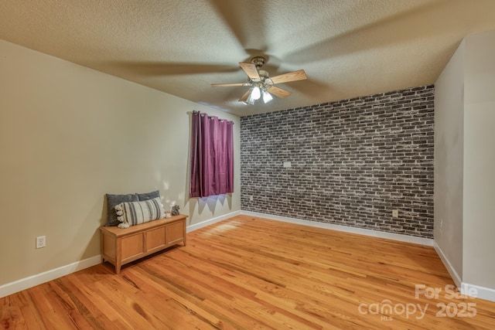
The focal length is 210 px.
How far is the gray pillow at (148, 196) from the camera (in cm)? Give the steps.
Opposite edges: (138, 197), (159, 194)
Physical size ≈ 34.5 cm
Size in pixels = √((159 - 138)² + (197 - 194)²) = 21 px
Depth = focal length · physical size / size in pixels = 210 · 34.5 / 21 = 345.0 cm
